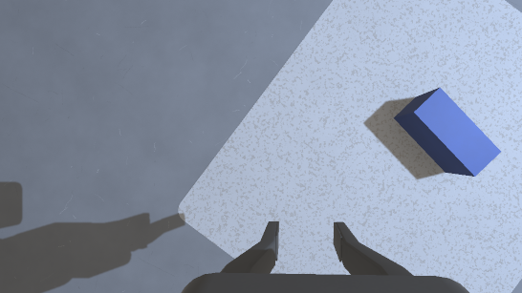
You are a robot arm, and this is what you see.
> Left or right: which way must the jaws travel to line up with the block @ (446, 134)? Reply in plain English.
Compared with the jaws, the block @ (446, 134) is off to the right.
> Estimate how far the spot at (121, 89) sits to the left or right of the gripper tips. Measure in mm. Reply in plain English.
The horizontal offset in the image from the tool tip to the spot at (121, 89) is 205 millimeters to the left.
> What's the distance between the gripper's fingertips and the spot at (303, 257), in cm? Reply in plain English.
The distance from the fingertips to the spot at (303, 257) is 18.6 centimeters.
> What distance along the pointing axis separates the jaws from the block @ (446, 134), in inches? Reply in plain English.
The forward distance from the fingertips along the gripper's pointing direction to the block @ (446, 134) is 5.0 inches.
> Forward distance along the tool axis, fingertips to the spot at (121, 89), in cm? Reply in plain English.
The approach-axis offset between the TCP and the spot at (121, 89) is 17.5 centimeters.
